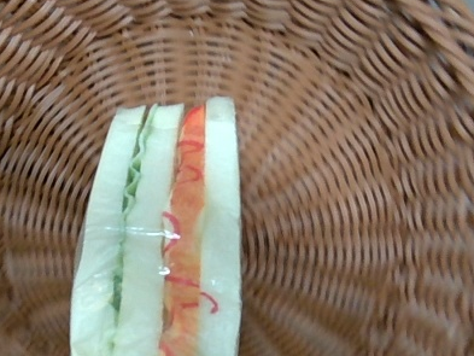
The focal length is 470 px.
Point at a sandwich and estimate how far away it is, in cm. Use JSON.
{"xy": [162, 302], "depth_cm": 13.2}
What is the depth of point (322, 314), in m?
0.254
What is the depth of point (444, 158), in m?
0.208
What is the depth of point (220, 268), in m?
0.137
